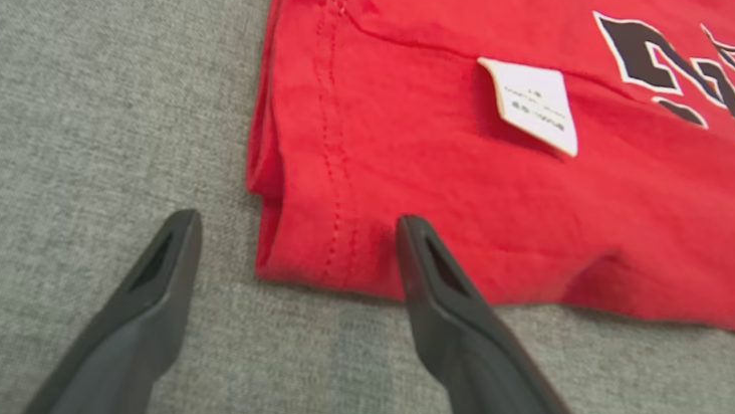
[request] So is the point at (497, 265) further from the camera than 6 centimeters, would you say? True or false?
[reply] True
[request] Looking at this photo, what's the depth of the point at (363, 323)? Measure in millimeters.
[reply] 107
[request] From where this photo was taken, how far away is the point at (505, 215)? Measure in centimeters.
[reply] 13.2
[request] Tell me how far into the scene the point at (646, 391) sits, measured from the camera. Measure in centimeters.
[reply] 13.5
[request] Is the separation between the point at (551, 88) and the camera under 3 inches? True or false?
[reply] False
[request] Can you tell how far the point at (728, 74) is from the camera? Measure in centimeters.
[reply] 24.8
